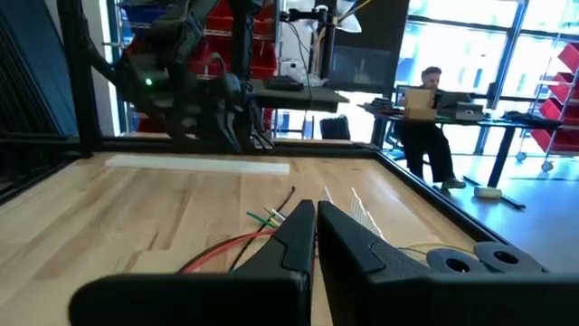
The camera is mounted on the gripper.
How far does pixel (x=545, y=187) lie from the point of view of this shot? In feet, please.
11.2

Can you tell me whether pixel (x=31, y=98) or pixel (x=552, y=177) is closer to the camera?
pixel (x=31, y=98)

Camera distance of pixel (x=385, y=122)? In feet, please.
9.0

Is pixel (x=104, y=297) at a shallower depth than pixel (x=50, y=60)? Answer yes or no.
yes

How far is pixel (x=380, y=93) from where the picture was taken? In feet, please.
10.7

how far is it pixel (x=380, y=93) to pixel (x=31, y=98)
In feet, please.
10.4

